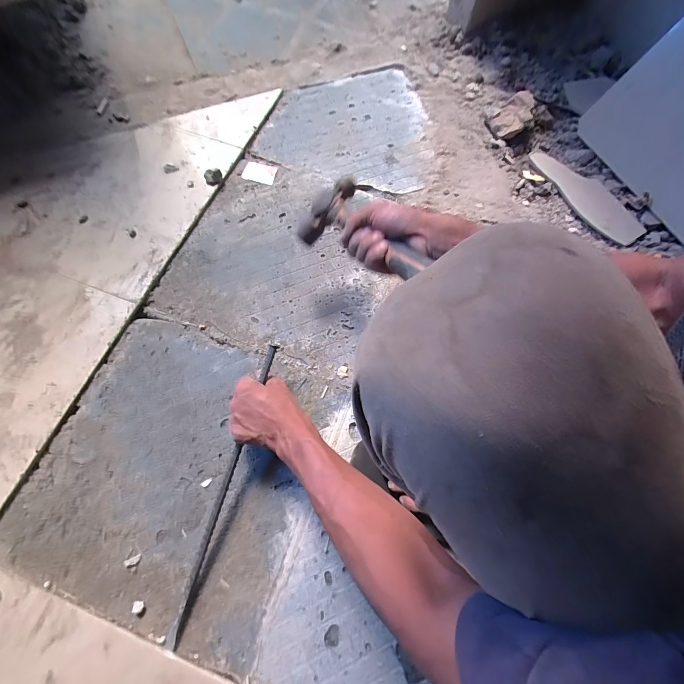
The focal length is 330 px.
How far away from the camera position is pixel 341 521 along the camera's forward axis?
0.318 meters

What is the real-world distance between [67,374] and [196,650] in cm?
43.1

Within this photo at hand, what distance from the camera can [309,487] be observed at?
36.2cm

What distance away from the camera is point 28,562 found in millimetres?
446

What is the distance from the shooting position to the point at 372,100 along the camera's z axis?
0.771 meters

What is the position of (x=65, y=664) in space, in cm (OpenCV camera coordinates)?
(-33.4, 38.9, 40.4)

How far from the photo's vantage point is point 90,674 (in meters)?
0.400

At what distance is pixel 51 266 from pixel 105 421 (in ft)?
1.015

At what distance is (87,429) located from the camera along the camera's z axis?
50.5cm

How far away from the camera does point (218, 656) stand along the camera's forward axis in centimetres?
41.6

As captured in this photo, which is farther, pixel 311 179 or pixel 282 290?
pixel 311 179

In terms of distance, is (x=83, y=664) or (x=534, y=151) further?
(x=534, y=151)

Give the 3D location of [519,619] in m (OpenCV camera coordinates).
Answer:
(0.091, 0.142, 0.171)

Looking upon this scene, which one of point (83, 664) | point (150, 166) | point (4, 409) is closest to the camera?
point (83, 664)

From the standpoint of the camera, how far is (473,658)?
7.10 inches

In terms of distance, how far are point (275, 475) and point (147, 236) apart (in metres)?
0.494

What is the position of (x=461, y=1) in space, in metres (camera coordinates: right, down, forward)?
(0.281, -0.802, 0.787)

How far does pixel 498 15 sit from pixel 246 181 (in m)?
0.723

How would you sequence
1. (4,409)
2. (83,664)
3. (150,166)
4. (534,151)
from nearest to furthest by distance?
(83,664) → (4,409) → (150,166) → (534,151)

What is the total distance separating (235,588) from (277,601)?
0.194 ft

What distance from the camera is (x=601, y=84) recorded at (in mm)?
774

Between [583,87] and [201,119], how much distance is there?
34.58 inches

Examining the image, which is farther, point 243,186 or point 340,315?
point 243,186
